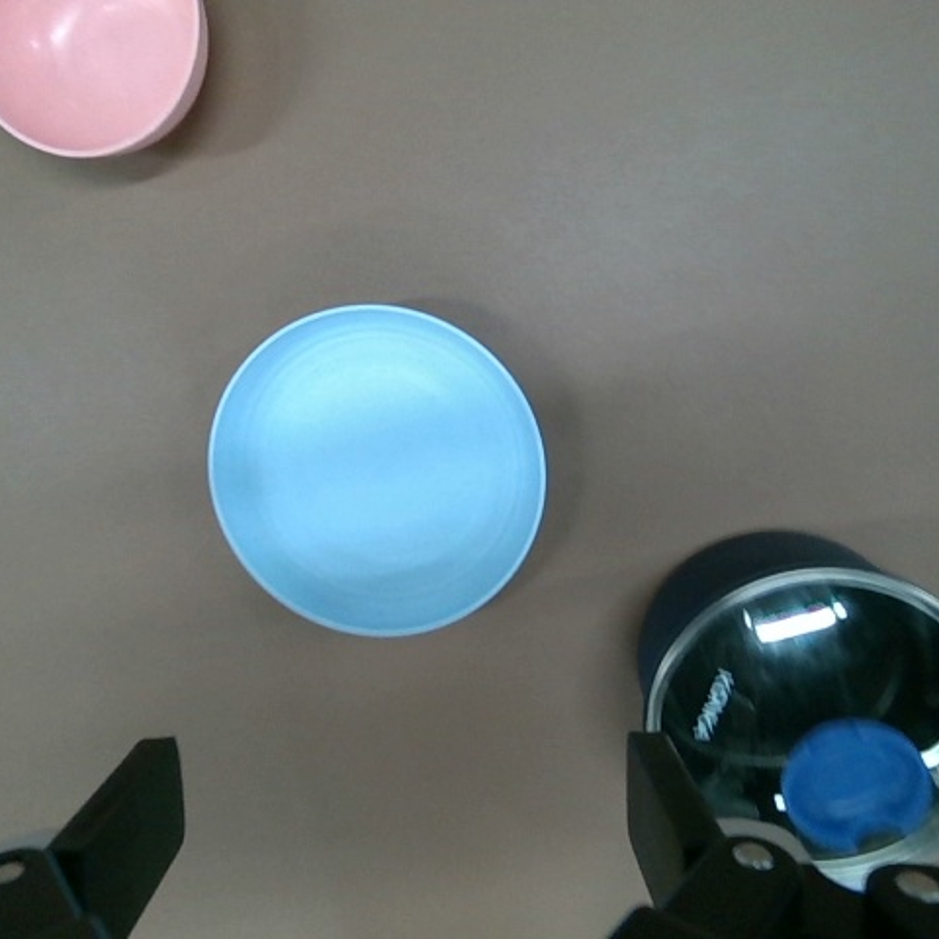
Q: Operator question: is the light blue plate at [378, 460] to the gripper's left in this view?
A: yes
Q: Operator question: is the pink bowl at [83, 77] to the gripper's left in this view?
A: yes
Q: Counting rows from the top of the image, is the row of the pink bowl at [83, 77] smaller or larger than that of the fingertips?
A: smaller
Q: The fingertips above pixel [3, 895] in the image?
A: yes
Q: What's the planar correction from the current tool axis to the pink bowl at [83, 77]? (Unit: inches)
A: left by 7.8; up by 10.0
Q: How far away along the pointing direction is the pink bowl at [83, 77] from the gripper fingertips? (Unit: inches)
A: 11.8
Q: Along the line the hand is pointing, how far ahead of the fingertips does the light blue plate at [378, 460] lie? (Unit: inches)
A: 11.9
